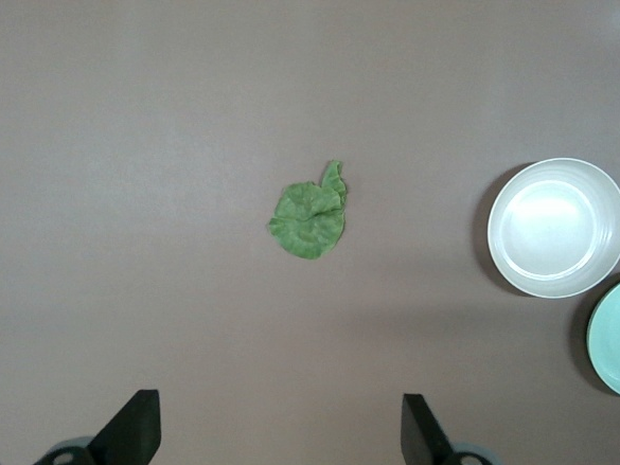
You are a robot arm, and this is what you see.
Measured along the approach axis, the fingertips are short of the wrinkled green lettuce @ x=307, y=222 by 44.2 cm.
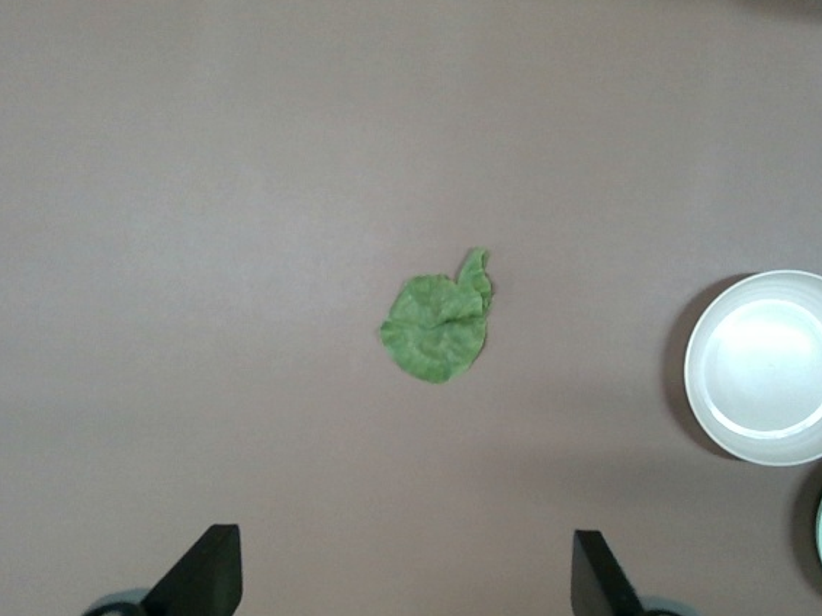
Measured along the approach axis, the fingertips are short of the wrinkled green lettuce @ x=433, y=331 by 42.3 cm.
